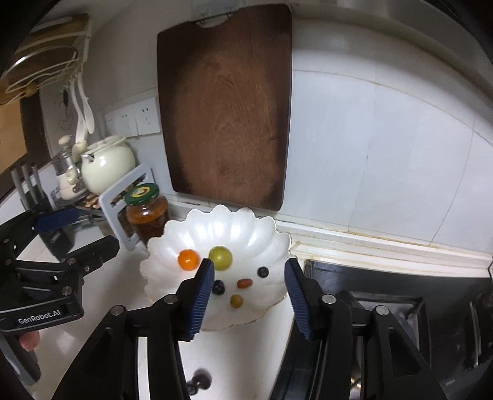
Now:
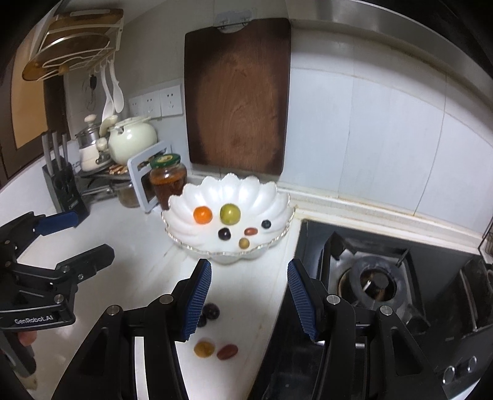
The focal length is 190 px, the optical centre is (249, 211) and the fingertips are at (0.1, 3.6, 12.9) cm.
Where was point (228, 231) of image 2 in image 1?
[219, 284]
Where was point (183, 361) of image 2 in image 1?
out of view
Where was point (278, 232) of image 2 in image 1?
[277, 285]
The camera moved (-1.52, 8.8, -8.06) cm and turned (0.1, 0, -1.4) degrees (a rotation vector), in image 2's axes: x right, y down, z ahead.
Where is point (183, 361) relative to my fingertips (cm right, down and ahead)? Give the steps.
In image 1: out of view, so can't triangulate
Estimated depth: about 19.8 cm
Right of the camera: about -9.5 cm
Down from the camera: about 21.8 cm
Offset = (right, down, depth) - fingertips = (-9.5, 21.8, 19.8) - (0.1, 3.6, 12.9) = (-9.6, 18.2, 6.9) cm
Between the fingers? no
